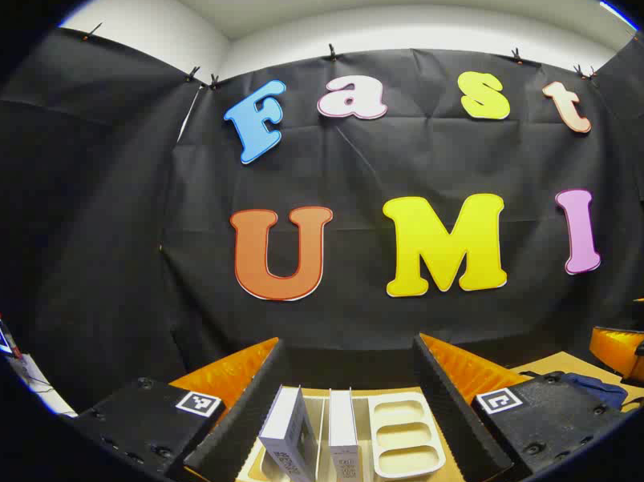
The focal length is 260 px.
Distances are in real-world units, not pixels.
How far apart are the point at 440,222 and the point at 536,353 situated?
1.991 ft

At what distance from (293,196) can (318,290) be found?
316 millimetres

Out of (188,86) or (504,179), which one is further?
(188,86)

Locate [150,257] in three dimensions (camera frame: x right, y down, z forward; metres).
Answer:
(-0.564, 0.066, 0.693)

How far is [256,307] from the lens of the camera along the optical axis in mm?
702

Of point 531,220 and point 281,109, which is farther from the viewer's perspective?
point 281,109

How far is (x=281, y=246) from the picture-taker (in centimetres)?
71.9

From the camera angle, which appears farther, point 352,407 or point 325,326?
point 325,326

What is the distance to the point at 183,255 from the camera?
73.4 centimetres

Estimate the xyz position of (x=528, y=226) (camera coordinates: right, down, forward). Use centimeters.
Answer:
(58.3, -4.0, 54.7)

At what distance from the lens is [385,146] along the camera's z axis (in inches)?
27.49

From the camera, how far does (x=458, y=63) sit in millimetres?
644

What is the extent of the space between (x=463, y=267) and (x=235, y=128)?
3.038 feet

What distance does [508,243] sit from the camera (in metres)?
0.569

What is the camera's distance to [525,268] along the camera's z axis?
0.537 m

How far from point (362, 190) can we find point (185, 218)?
57.3 cm

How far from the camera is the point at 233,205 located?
777 mm

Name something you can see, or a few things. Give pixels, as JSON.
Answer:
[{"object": "blue bag", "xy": [597, 388]}, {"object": "wooden table", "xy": [565, 364]}, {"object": "cream rack", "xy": [404, 436]}]
